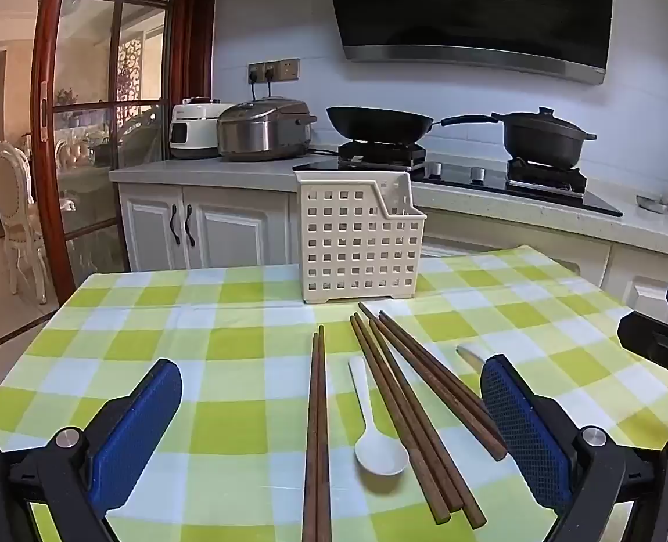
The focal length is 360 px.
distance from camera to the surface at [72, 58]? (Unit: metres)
Approx. 0.897 meters.

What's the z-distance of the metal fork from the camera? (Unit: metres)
Not in the image.

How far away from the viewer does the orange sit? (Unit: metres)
Not in the image.

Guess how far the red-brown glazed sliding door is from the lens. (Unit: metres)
Approx. 1.095 meters.

